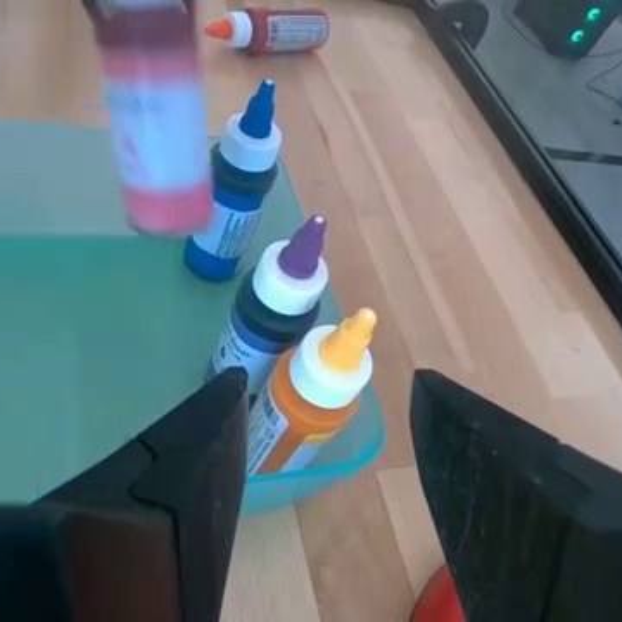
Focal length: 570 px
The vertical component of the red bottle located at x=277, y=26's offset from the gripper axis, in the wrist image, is 4.4 inches up.
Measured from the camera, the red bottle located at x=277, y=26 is 18.4 inches away.
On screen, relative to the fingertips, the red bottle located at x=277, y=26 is higher.
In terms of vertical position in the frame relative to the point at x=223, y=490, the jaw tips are further up.
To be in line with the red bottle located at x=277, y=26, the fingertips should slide 0.4 inches to the left.
